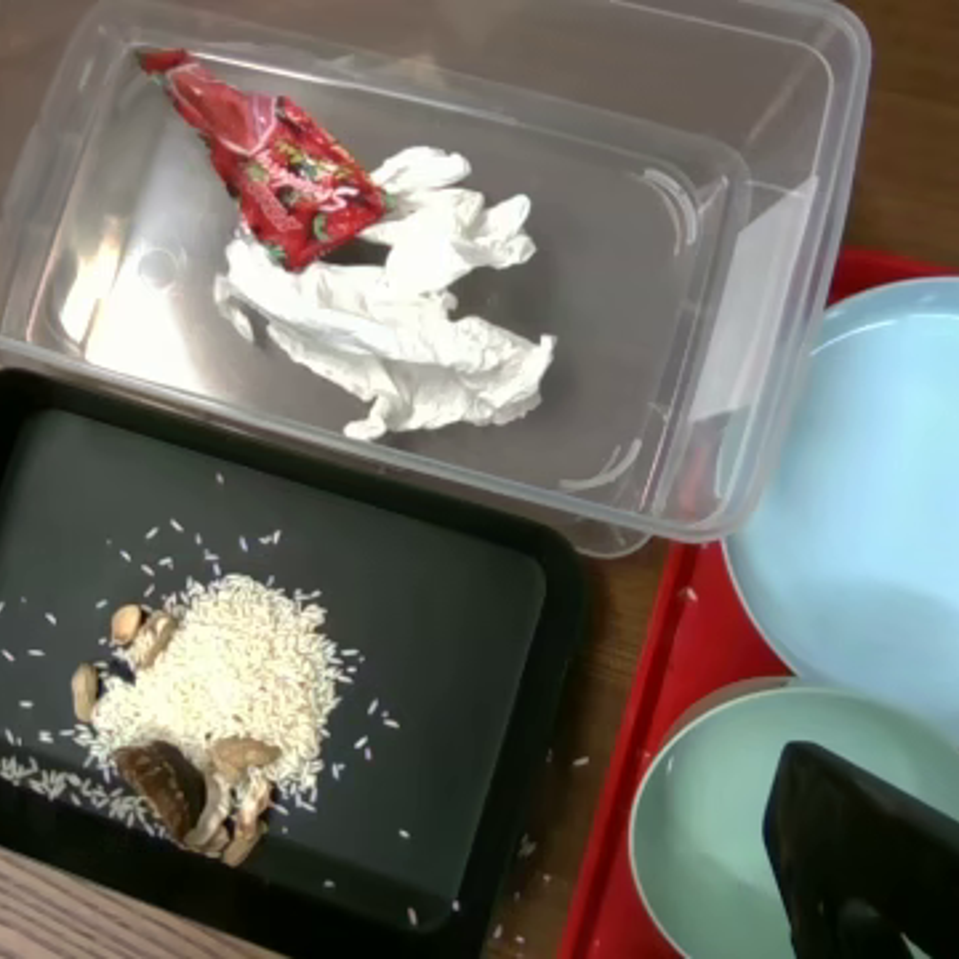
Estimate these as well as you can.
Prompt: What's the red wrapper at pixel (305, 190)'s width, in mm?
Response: 45 millimeters.

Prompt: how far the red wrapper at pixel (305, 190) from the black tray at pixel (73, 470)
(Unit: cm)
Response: 16.1 centimeters.

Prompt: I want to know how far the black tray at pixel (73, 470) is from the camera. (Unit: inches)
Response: 15.5 inches.

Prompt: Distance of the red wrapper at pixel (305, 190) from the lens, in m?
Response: 0.366 meters.

